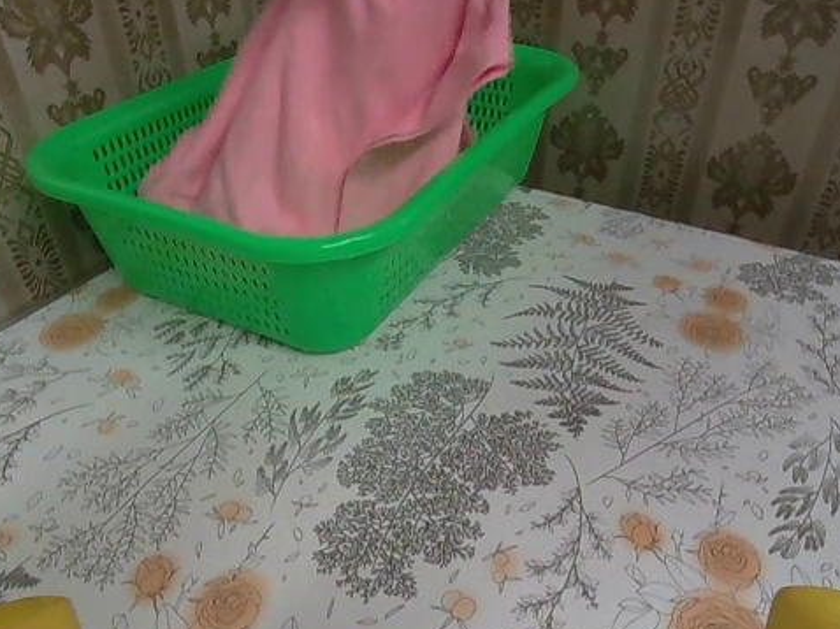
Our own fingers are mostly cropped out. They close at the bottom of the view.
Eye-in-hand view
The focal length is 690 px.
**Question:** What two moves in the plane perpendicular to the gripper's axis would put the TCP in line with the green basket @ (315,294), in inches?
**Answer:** left: 2.1; down: 2.0

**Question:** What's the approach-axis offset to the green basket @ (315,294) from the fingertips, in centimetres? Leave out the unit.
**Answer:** 27.8

